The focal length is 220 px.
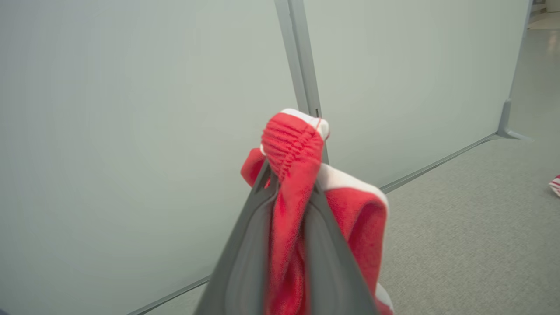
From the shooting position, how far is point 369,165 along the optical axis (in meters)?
0.586

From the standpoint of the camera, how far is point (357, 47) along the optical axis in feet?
1.482

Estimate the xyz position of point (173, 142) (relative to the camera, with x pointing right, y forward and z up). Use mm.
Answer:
(-195, 391, 14)

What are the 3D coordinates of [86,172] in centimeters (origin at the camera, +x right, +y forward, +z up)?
(-33.2, 35.7, -3.9)

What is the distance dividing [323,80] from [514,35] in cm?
64.7

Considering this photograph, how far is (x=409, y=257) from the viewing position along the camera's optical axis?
1.085 ft

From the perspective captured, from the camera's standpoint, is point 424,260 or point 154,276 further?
point 154,276

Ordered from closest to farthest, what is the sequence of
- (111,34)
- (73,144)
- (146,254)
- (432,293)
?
1. (432,293)
2. (111,34)
3. (73,144)
4. (146,254)

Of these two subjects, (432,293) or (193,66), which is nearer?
(432,293)

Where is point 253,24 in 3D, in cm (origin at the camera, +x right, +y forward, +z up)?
(-4.6, 37.1, 22.0)

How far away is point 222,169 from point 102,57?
0.880 ft

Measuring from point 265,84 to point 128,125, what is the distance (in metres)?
0.251

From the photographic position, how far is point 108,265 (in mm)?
426

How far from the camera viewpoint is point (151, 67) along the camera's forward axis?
0.342 m

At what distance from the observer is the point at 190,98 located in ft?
1.235

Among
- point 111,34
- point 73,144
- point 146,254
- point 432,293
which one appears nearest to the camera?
point 432,293

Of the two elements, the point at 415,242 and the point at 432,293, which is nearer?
the point at 432,293

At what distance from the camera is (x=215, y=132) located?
411 mm

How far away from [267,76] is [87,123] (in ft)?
1.026

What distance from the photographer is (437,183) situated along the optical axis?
1.516ft

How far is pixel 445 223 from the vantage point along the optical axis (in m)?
0.369

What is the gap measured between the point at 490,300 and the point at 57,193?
0.670 m

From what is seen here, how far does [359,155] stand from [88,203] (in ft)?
1.950
